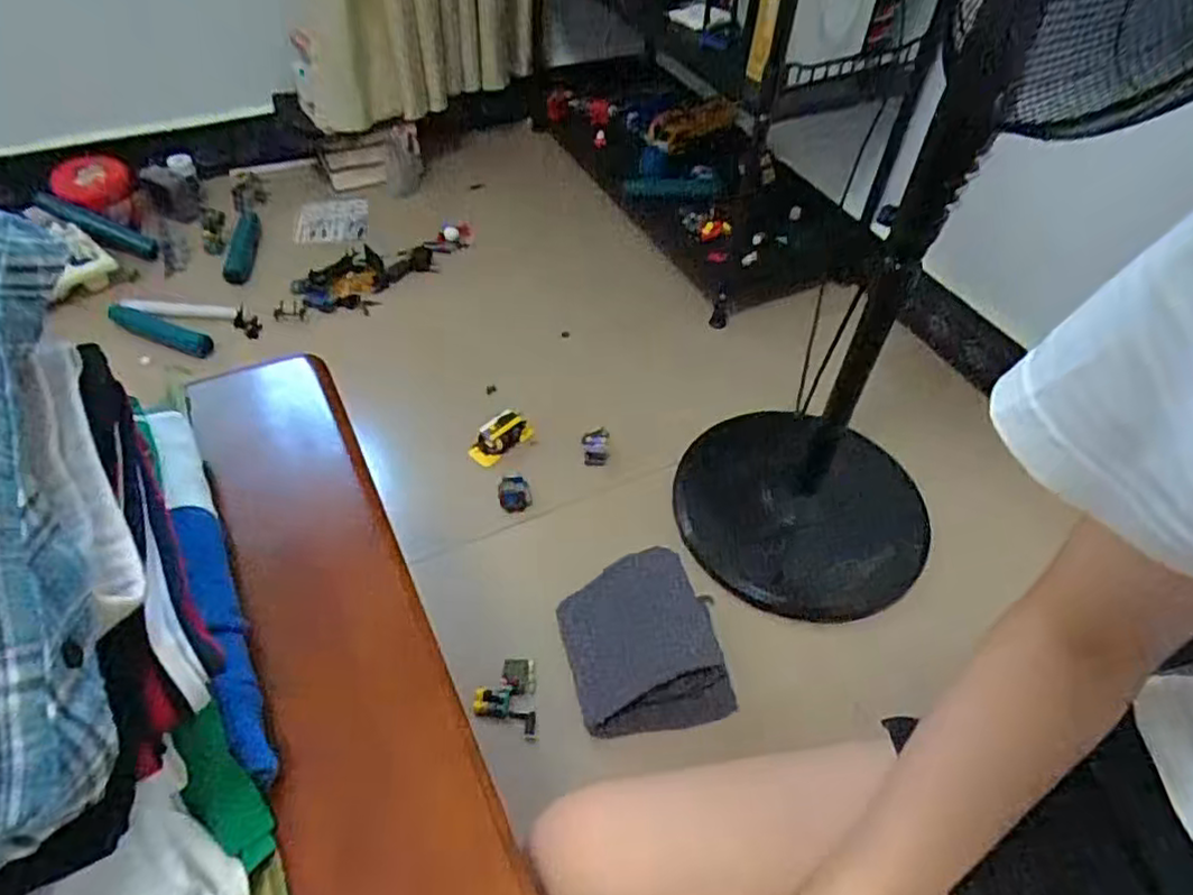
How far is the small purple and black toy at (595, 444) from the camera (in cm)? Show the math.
Edges: (598, 427), (598, 466)
Actual size ~ 6.3 cm
Size in the image = 466 - 427 = 39 px
Focal length ~ 750 px
Distance = focal length * actual size / size in the image = 750 * 6.3 / 39 = 121.2 cm
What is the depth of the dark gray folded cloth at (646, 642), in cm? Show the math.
Edges: (629, 553), (677, 729)
Actual size ~ 23.3 cm
Size in the image = sqrt((677 - 629)**2 + (729 - 553)**2) = 182 px
Distance = focal length * actual size / size in the image = 750 * 23.3 / 182 = 96.0 cm
